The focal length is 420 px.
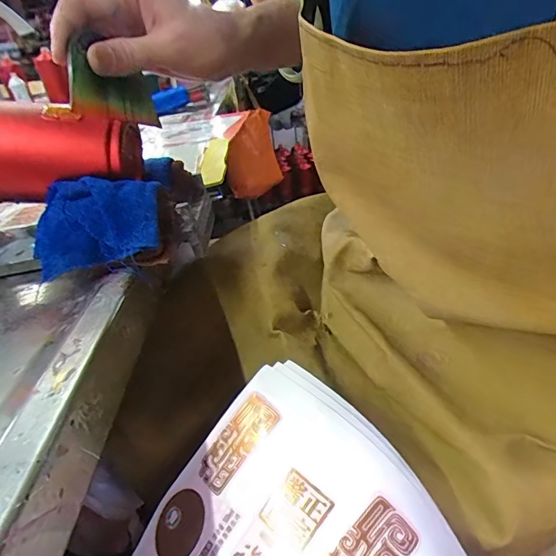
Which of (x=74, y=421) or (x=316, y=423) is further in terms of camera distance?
(x=316, y=423)

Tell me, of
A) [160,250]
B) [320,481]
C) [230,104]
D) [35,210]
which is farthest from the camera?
[230,104]

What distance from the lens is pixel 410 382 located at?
0.945 feet

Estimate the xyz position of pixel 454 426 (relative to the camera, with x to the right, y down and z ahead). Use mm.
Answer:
(114, 96, 273)

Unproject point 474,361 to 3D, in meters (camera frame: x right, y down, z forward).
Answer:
(0.138, 0.059, 0.295)

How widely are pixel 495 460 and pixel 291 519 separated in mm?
134

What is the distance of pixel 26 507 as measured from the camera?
168mm

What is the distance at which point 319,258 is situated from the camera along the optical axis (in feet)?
1.488

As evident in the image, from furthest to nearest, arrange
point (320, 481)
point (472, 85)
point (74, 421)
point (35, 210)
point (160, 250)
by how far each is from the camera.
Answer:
point (35, 210) → point (160, 250) → point (320, 481) → point (74, 421) → point (472, 85)

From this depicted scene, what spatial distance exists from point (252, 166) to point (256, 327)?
1039 mm

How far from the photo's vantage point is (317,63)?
18.1 centimetres

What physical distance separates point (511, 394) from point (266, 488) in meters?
0.175

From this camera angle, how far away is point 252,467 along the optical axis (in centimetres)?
25.6

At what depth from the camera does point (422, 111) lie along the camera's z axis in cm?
14.9

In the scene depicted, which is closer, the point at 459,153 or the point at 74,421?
the point at 459,153

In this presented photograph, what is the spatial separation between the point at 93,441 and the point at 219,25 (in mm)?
293

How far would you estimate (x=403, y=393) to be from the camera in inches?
11.49

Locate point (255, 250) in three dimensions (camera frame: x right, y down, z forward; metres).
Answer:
(-0.023, -0.028, 0.434)

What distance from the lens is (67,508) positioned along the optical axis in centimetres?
19.2

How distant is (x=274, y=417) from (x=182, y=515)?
8.0cm

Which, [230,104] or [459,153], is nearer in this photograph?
[459,153]

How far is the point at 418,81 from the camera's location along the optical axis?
14.0 centimetres

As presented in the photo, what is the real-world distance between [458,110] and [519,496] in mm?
242
